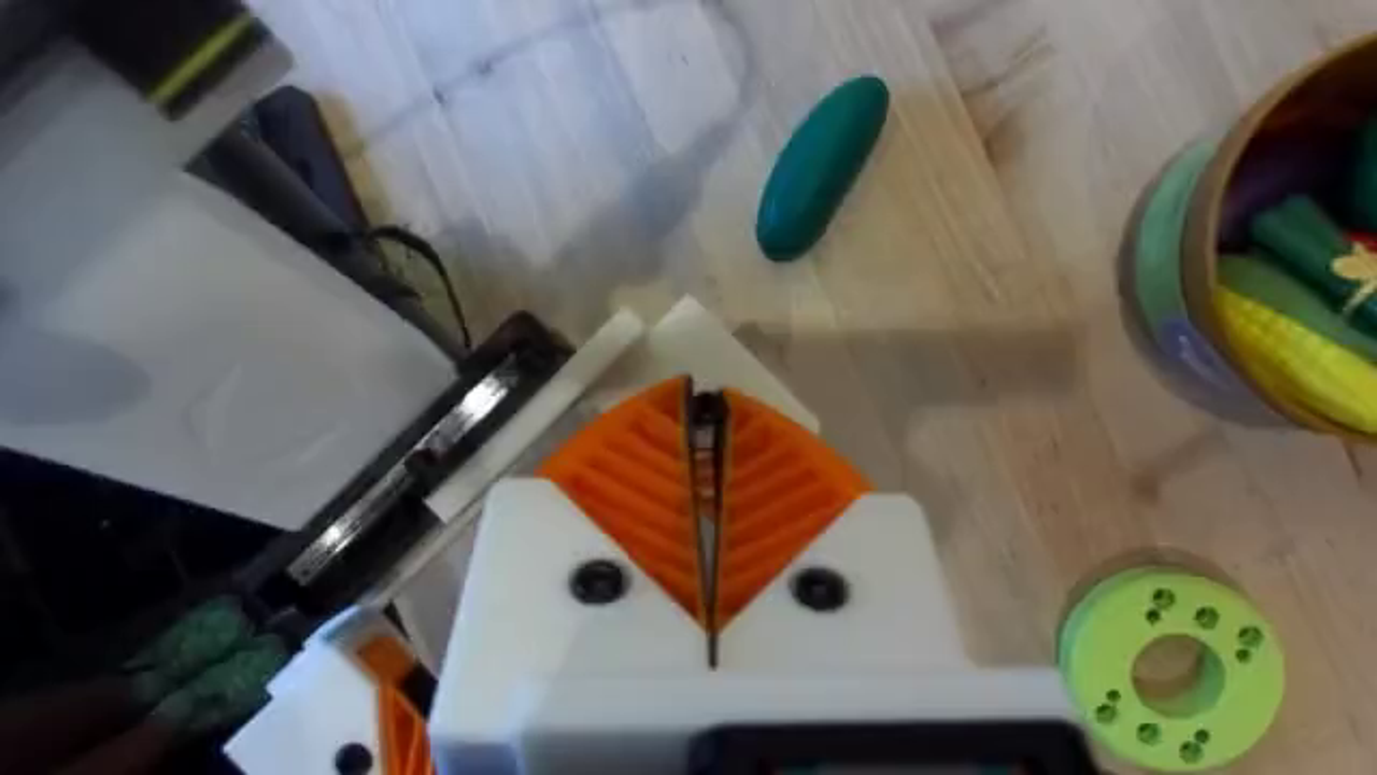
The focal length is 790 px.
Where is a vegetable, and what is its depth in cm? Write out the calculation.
Pixel: (820, 166)
Endpoints: (766, 255), (870, 76)
Span in the image = sqrt((870 - 766)**2 + (255 - 76)**2) = 207 px
Physical span ~ 8.9 cm
Distance from the camera = focal length * physical span / span in the image = 790 * 8.9 / 207 = 34.0 cm
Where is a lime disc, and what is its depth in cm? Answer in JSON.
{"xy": [1167, 651], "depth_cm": 35.9}
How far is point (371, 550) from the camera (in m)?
0.206
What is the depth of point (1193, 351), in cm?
29.6
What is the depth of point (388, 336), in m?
0.180
